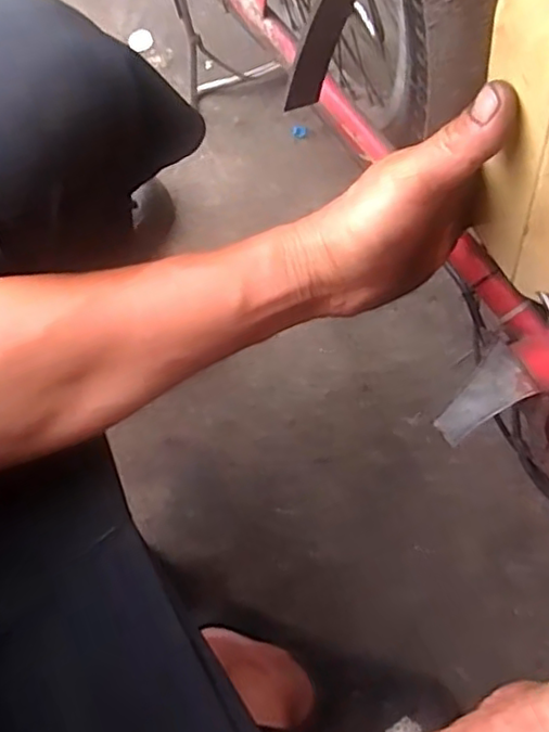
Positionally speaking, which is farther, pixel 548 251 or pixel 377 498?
pixel 377 498

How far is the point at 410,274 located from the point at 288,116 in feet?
1.476

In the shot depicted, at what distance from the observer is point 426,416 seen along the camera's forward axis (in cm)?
69.8

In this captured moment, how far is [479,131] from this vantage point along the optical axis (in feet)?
0.896

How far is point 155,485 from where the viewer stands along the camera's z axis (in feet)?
2.350

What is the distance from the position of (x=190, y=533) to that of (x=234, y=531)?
0.045 metres

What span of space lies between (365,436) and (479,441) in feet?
0.368

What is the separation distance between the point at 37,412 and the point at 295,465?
0.437 metres

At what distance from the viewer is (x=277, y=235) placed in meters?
0.327

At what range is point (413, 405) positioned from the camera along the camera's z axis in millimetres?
698

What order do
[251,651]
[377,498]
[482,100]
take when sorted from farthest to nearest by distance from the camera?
[377,498] → [251,651] → [482,100]

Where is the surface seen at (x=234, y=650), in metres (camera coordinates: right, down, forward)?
(-0.031, 0.221, 0.567)

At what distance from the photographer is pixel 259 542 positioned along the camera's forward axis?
0.702m

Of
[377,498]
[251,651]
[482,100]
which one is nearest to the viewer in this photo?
[482,100]

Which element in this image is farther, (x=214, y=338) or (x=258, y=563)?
(x=258, y=563)

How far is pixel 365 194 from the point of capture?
0.996ft

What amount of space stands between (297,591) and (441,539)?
5.72 inches

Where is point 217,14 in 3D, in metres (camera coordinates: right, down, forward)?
(-0.068, -0.422, 0.780)

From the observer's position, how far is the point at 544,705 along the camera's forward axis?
293 millimetres

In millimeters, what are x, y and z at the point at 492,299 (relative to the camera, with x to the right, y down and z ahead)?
(134, -42, 417)

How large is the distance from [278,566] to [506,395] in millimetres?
367

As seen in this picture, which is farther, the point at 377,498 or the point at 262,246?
the point at 377,498

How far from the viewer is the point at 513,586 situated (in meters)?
0.627
